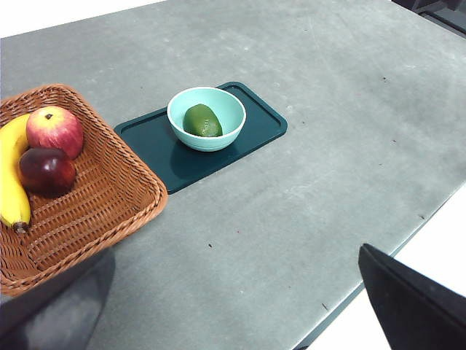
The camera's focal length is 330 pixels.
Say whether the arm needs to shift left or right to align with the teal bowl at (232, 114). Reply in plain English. Going by the photo, left.
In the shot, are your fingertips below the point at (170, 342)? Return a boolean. False.
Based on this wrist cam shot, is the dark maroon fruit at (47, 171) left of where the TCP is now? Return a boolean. True
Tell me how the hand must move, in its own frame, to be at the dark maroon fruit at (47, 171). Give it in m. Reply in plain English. Using the gripper's own axes, the move from the fingertips to the dark maroon fruit at (47, 171) is 0.232 m to the left, 0.066 m down and 0.274 m forward.
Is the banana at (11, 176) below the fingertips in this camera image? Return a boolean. False.
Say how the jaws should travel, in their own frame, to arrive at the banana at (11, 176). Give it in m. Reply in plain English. The hand-frame displacement from the fingertips to the banana at (11, 176) is 0.282 m to the left, 0.074 m down and 0.280 m forward.
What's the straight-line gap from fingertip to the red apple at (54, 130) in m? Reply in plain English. Looks like 0.400 m.
